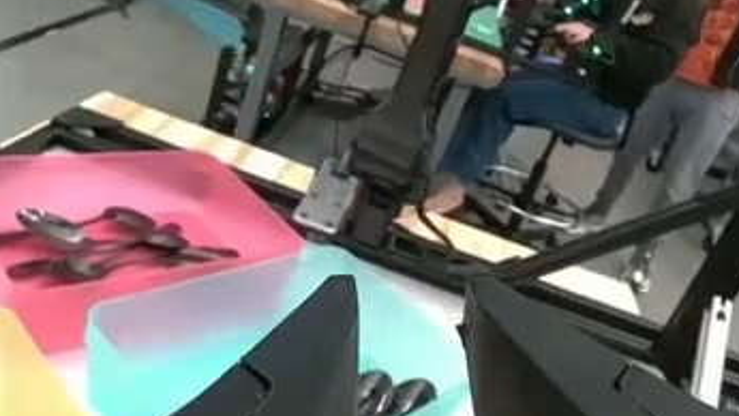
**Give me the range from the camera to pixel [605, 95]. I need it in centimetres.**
221.6 cm.

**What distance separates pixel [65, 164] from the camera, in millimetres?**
628 mm.

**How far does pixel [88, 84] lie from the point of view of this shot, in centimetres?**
288.8 cm.

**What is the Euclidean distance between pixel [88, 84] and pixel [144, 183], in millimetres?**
2445 mm.

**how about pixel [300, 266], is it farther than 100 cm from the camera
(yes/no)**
No.

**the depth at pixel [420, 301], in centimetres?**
73.3 cm.

